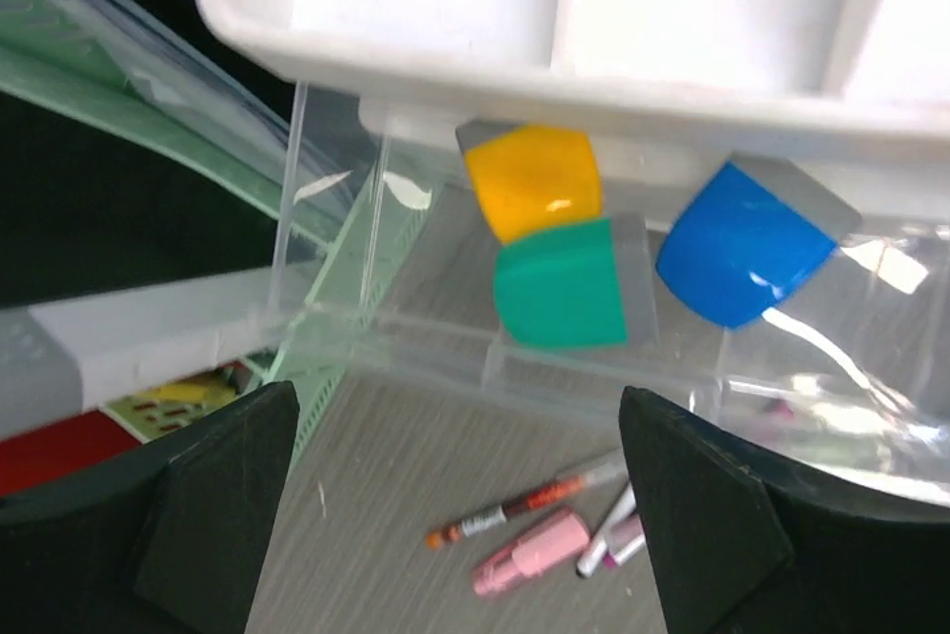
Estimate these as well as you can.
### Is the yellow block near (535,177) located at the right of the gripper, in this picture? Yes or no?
yes

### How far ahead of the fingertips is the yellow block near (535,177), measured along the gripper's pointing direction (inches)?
Roughly 3.3 inches ahead of the tips.

